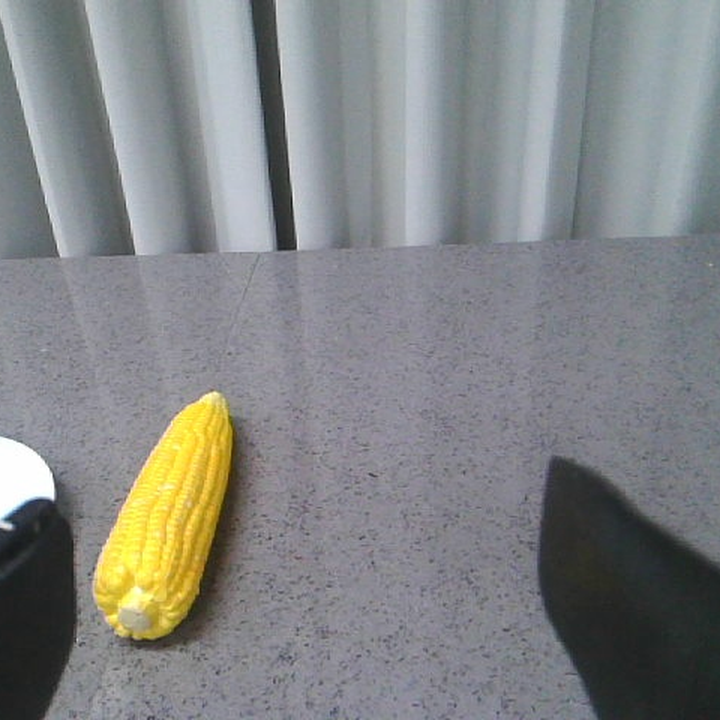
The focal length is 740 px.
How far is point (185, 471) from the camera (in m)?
0.396
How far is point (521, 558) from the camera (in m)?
0.386
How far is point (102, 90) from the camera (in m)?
0.725
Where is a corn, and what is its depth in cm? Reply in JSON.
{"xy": [153, 555], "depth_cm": 34.5}
